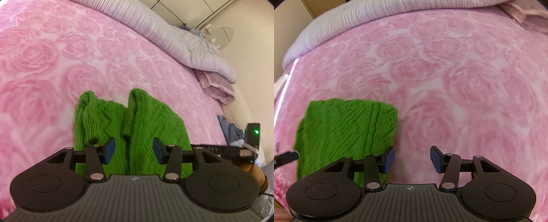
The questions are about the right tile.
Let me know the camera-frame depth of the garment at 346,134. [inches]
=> 6.2
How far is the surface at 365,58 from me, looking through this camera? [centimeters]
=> 32.0
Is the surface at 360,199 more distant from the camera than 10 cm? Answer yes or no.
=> No.
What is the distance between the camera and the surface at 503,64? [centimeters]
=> 21.8
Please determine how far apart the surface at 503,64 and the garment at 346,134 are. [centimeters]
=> 34.5
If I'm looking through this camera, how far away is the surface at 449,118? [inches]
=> 7.3
